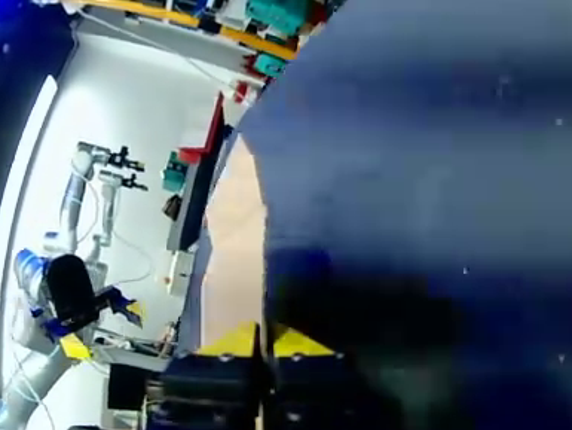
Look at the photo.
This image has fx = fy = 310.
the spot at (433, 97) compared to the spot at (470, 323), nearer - the spot at (470, 323)
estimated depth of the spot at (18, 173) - 218.2 cm
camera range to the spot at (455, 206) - 12.9 cm
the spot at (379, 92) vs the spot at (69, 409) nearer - the spot at (379, 92)
